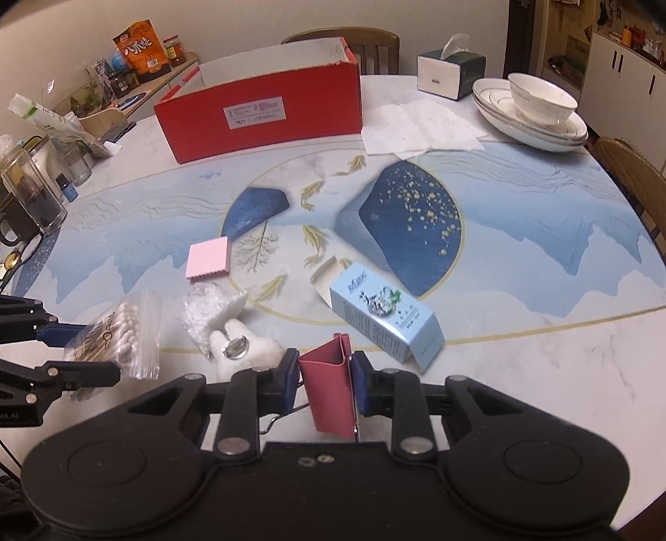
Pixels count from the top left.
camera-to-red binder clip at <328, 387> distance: 13 cm
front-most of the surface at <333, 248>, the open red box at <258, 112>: the surface at <333, 248>
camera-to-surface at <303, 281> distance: 26 cm
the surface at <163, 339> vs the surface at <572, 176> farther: the surface at <572, 176>
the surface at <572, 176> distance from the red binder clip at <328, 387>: 44 cm
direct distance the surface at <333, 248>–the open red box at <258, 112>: 23 cm
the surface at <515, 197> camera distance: 30 cm
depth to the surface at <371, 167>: 35 cm
